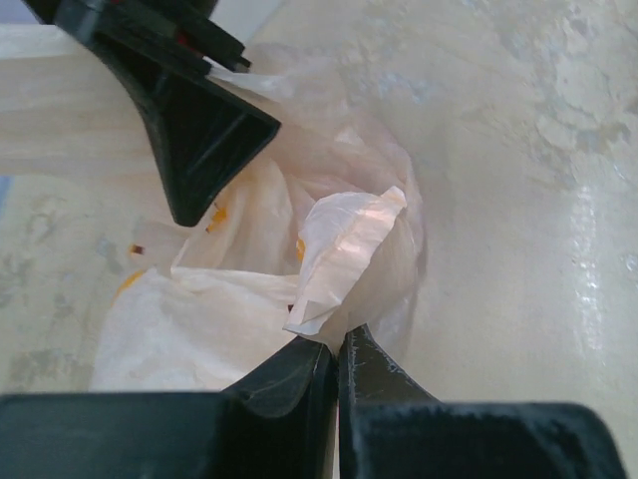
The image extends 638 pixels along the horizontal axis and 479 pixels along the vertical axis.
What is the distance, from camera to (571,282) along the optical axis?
34.1 cm

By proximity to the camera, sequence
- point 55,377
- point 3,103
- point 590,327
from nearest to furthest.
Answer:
point 3,103
point 590,327
point 55,377

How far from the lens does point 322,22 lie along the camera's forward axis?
48.0 cm

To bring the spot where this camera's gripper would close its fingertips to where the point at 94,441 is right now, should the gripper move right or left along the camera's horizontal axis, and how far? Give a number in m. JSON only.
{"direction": "left", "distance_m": 0.024}

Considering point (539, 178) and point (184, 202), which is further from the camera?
point (539, 178)

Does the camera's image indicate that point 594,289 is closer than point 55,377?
Yes

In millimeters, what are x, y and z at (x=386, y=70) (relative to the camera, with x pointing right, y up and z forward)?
(71, 176, 443)

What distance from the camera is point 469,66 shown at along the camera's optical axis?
42.0cm

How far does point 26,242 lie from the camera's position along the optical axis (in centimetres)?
49.8

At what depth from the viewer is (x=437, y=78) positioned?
425mm

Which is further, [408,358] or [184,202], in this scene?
[408,358]

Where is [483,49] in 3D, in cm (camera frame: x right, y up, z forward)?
(16.8, 19.4, 42.0)

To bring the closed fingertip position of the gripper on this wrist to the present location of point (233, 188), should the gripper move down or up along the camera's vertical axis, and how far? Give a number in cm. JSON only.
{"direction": "up", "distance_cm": 5.6}

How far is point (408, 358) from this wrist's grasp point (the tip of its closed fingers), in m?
0.23

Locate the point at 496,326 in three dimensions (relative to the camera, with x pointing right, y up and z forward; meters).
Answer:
(0.151, -0.074, 0.348)

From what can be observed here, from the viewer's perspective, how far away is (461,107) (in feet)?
1.34

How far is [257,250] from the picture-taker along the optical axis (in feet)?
0.87

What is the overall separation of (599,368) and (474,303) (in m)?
0.11

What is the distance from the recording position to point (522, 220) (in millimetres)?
366

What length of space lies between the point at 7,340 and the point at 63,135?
353 millimetres

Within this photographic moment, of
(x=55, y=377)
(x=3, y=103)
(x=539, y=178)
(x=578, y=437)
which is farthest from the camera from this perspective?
(x=55, y=377)

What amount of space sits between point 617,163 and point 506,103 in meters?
0.12

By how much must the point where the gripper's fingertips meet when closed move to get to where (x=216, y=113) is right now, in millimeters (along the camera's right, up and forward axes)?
(-56, 85, 60)

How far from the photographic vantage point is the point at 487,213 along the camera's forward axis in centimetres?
37.6

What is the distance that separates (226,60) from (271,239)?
10.2 cm

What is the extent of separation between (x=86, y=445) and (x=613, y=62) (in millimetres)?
496

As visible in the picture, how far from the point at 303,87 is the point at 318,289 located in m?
0.15
